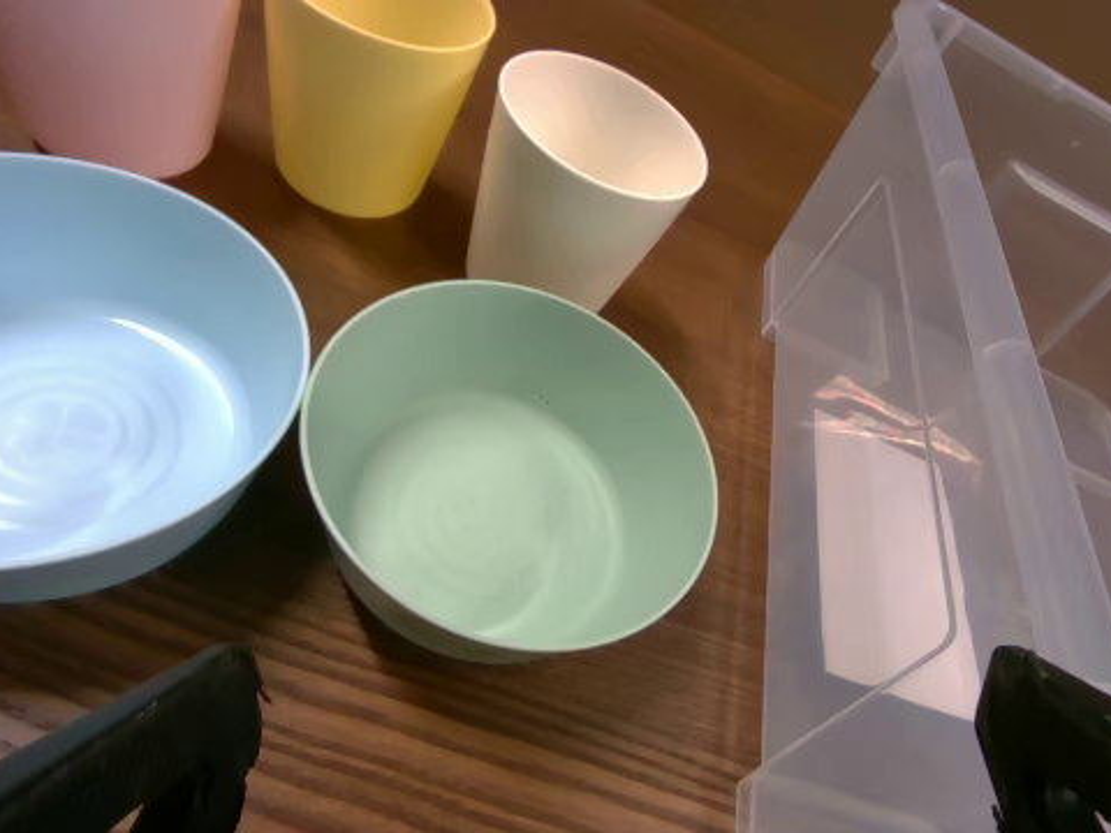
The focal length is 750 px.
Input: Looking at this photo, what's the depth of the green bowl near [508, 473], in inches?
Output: 9.8
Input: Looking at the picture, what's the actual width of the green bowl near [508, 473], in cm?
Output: 11.3
